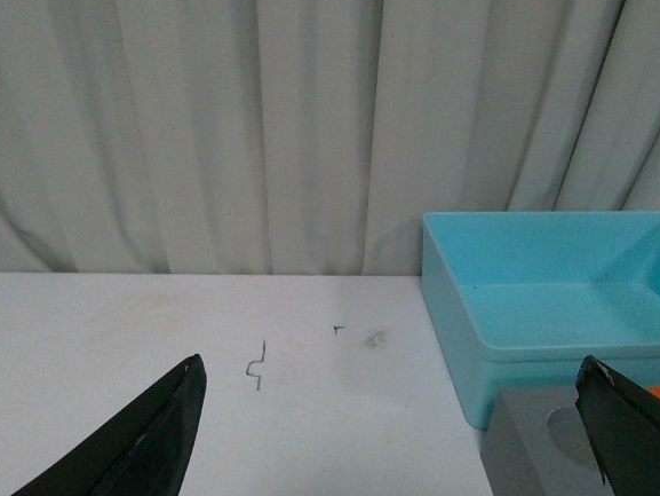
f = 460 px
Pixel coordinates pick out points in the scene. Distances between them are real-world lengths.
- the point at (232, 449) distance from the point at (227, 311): 0.190 meters
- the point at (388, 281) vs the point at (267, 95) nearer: the point at (267, 95)
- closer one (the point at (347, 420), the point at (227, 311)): the point at (347, 420)
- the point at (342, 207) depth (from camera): 0.542 meters
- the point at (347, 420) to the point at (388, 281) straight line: 0.228 meters
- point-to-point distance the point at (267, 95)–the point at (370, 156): 0.127 meters
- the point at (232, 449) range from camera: 0.372 meters
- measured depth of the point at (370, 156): 0.508 meters
